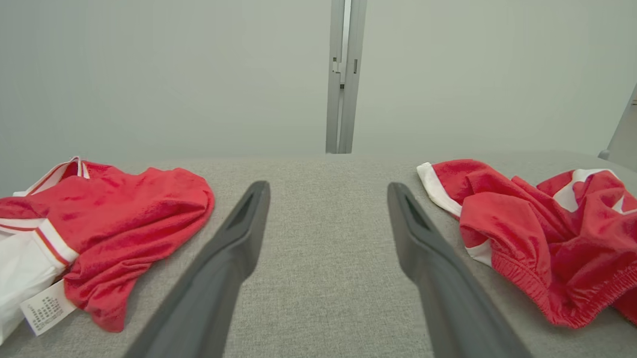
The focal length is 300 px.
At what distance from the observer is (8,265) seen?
234 mm

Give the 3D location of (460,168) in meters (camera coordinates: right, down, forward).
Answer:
(0.183, -0.014, 0.374)

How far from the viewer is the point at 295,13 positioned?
26.89 inches

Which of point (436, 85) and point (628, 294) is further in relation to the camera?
point (436, 85)

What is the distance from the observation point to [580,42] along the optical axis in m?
0.799

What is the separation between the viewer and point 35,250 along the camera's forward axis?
9.42 inches

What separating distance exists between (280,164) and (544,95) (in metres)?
0.871

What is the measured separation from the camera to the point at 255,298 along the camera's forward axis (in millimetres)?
247

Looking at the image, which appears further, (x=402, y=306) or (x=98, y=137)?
(x=98, y=137)

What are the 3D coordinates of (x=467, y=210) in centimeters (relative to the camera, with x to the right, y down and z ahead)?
(15.5, 3.3, 30.4)

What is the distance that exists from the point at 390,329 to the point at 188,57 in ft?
2.367

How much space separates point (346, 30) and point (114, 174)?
23.34 inches

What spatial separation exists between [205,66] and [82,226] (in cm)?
55.1

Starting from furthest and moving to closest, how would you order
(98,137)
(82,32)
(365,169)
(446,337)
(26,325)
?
(98,137), (82,32), (365,169), (26,325), (446,337)

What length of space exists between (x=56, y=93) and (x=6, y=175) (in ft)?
0.975

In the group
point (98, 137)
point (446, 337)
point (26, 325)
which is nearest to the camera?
point (446, 337)

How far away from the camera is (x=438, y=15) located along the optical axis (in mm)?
720

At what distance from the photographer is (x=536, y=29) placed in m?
0.768

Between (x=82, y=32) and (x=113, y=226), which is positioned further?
(x=82, y=32)

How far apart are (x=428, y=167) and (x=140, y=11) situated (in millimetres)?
694

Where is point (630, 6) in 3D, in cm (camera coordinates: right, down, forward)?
(88.2, -48.9, 76.7)

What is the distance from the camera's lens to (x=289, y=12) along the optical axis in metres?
0.680

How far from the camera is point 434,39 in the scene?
2.447ft
